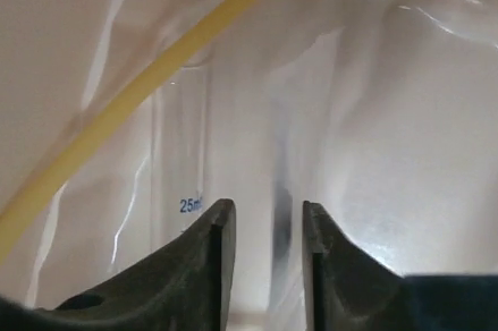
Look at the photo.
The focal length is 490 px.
Along the tool's pointing axis, how far past the tip is the yellow hose seen at column 36, row 193, in millimeters? Roughly is fine. Answer: Along the gripper's pointing direction, the yellow hose seen at column 36, row 193 lies ahead of the fingertips by 39 millimetres.
Is the yellow hose seen at column 36, row 193 sitting left or right of the fingertips? Answer: The yellow hose seen at column 36, row 193 lies to the gripper's left.
